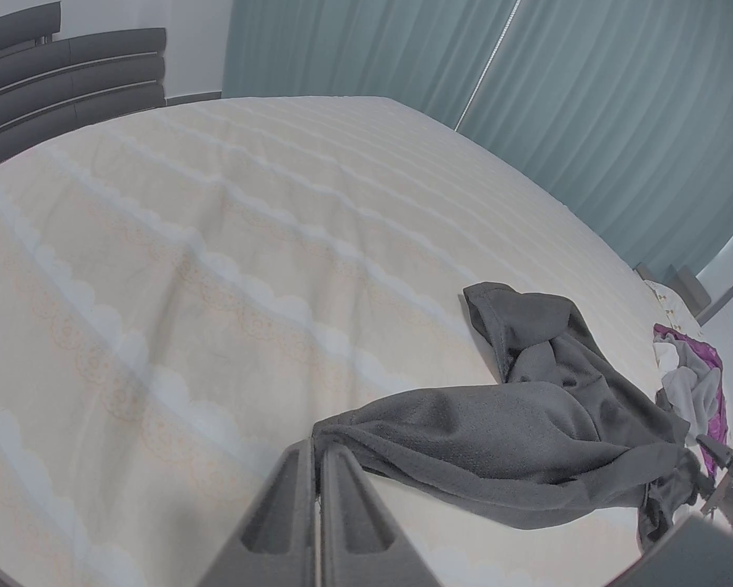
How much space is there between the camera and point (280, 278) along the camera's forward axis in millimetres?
173

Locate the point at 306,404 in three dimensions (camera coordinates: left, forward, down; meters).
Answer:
(0.029, 0.127, 0.056)

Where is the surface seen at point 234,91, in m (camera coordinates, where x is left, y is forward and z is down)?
(0.942, 1.655, -1.577)

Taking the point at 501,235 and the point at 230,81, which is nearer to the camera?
the point at 501,235

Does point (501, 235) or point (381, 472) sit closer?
point (381, 472)

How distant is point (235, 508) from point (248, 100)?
2.057 ft

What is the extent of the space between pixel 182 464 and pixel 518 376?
0.211 meters

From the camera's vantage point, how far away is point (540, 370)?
0.622ft

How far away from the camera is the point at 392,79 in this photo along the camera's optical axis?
1.285 metres

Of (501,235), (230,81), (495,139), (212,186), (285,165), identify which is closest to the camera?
(212,186)

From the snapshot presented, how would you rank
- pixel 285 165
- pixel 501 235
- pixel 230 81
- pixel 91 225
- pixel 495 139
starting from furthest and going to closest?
pixel 230 81 > pixel 495 139 > pixel 501 235 > pixel 285 165 > pixel 91 225

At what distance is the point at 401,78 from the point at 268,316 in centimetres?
163.8

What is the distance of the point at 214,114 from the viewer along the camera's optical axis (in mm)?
339

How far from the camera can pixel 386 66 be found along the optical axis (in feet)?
4.111

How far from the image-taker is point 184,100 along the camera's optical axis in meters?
1.524

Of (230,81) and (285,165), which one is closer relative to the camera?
(285,165)

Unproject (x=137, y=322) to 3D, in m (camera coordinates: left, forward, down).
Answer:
(0.119, 0.111, 0.014)

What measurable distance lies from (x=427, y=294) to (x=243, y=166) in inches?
8.84

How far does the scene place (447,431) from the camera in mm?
122

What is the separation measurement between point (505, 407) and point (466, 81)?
1590 mm

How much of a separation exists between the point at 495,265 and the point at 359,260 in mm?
188

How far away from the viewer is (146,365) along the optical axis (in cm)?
10.2

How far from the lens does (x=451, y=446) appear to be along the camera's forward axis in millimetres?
118
